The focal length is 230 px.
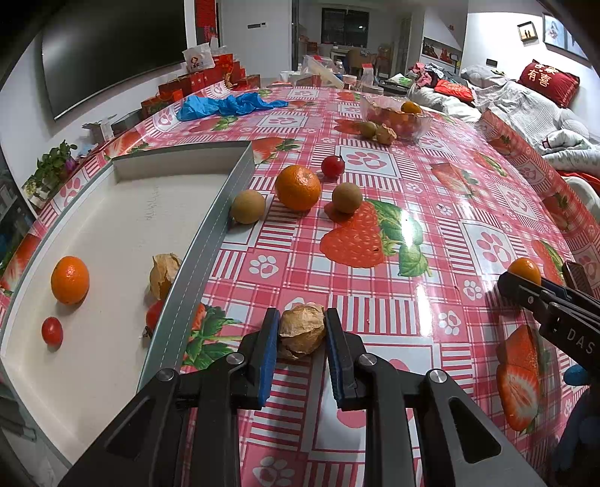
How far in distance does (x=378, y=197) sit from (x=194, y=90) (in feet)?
6.704

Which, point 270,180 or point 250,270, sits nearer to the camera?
point 250,270

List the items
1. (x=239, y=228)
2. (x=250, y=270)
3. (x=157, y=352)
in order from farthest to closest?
1. (x=239, y=228)
2. (x=250, y=270)
3. (x=157, y=352)

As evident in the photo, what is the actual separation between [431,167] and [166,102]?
187.8 centimetres

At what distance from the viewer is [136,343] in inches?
4.35

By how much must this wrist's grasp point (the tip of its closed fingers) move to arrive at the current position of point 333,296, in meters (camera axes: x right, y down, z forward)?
(0.019, -0.010, 0.010)

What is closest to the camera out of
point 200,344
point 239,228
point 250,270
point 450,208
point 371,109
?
point 200,344

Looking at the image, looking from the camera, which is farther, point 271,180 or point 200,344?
point 271,180

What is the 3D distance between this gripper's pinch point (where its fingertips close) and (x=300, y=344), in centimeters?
2.7

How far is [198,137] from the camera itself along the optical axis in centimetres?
30.7

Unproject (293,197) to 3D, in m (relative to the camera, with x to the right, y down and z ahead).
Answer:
(-0.007, -0.044, 0.171)

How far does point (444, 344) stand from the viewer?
0.117 m

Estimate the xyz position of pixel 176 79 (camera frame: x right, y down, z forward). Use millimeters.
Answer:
(-1131, -1590, 1381)

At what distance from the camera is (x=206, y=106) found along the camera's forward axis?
1.278 feet

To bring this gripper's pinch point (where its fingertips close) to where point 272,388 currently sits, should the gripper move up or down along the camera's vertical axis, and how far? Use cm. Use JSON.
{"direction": "down", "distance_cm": 3.3}

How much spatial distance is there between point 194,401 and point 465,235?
0.233m

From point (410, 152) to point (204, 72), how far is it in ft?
7.163

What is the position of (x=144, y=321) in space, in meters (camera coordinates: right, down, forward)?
(-0.102, 0.042, 0.120)

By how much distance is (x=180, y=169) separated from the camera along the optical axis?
0.224 metres

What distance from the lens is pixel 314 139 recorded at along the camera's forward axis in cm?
28.7

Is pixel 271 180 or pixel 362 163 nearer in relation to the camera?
pixel 271 180

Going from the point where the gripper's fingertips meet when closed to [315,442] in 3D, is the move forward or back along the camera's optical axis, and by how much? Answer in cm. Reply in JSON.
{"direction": "back", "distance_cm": 4.4}

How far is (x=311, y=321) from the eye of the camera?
0.347 feet

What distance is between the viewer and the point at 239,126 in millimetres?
326

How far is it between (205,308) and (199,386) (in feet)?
0.241

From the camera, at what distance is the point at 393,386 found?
0.061 metres

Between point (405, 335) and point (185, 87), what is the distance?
214.1cm
